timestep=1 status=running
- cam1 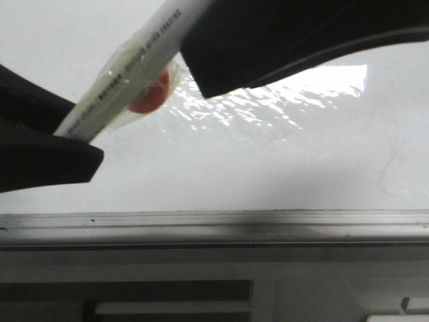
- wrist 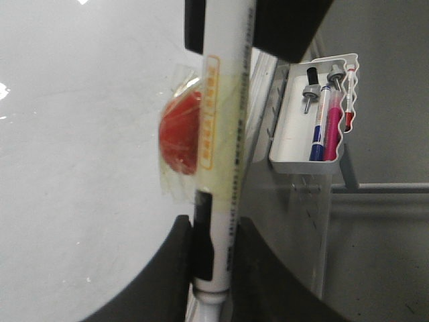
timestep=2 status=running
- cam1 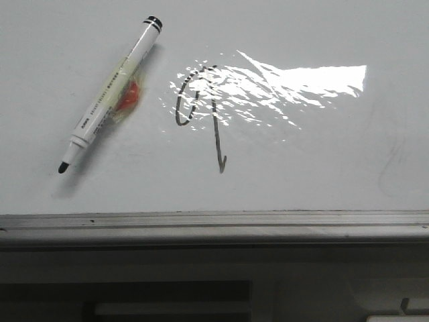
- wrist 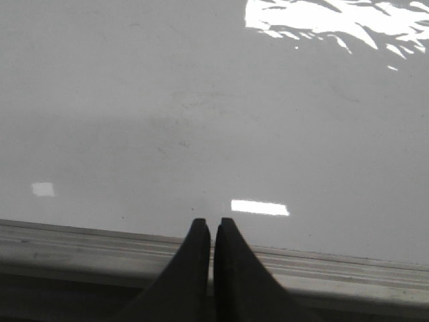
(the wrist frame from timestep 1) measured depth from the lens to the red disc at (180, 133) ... 10.9cm
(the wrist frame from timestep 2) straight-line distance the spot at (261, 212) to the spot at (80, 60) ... 12.1cm
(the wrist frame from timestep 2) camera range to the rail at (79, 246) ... 16.1cm
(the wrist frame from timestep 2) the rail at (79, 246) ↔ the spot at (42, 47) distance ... 10.2cm
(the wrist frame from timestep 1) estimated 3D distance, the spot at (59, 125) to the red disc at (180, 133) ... 14.7cm
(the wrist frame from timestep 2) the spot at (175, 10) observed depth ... 17.1cm
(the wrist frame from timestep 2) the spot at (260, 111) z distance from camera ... 17.1cm
